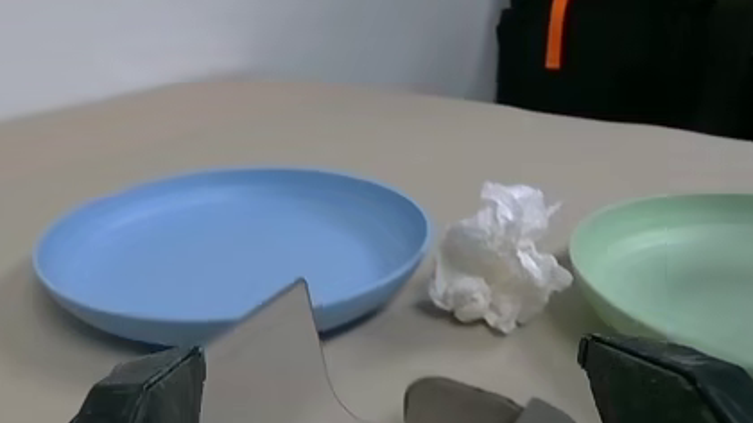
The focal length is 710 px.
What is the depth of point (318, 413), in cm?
24.3
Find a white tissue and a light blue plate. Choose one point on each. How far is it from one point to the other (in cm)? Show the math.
White tissue: at (495, 278), depth ≈ 29.3 cm
Light blue plate: at (162, 264), depth ≈ 34.8 cm
Difference in the image plane ≈ 15.1 cm
Depth difference = 34.8 − 29.3 = 5.5 cm
Total distance = √(difference in the image plane² + depth difference²) = √(15.1² + 5.5²) = 16.1 cm
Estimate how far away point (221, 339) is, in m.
0.20
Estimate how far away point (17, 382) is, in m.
0.27
